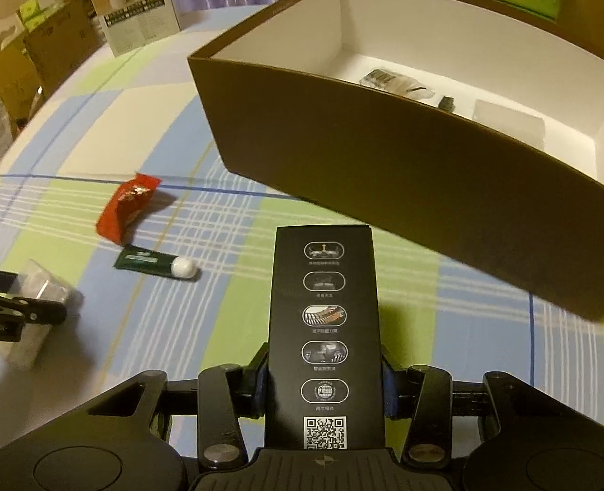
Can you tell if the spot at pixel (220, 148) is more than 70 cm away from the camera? No
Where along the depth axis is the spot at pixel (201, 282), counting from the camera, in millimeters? The camera is 256 mm from the spot at pixel (201, 282).
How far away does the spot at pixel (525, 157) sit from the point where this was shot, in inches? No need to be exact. 6 in from the camera.
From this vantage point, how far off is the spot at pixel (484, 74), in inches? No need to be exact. Looks like 13 in.
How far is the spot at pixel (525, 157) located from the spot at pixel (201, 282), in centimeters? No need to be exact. roughly 23 cm
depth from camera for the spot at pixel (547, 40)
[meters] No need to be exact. Somewhere near 0.25 m.
